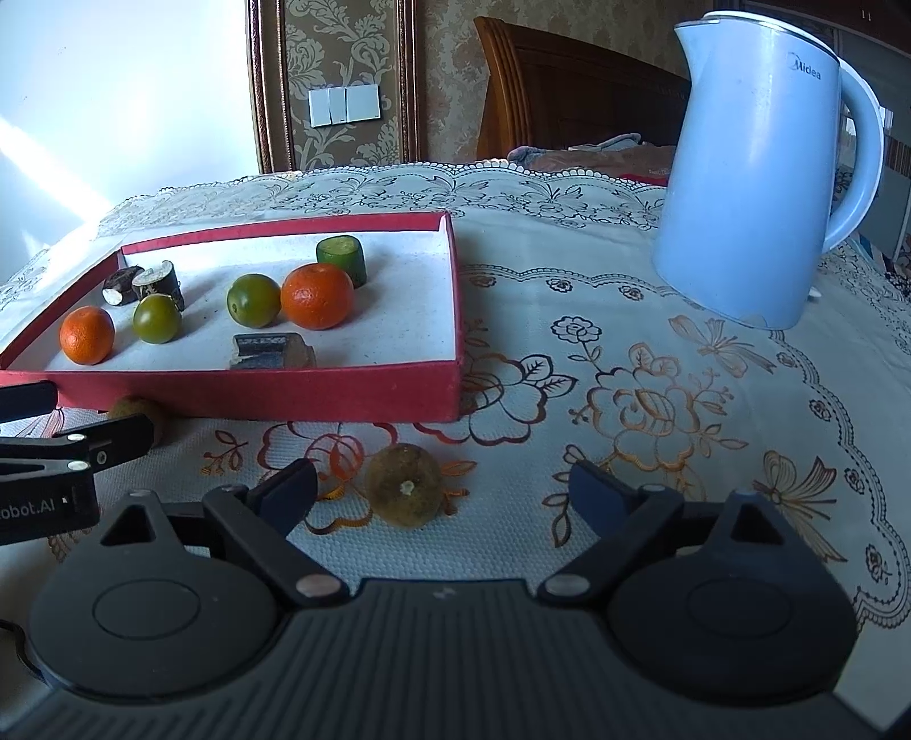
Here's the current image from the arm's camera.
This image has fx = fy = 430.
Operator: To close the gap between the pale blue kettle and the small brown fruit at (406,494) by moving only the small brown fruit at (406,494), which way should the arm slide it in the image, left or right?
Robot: right
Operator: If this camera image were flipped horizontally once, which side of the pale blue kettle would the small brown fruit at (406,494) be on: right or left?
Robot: right
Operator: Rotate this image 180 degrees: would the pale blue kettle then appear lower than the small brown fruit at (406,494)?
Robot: yes
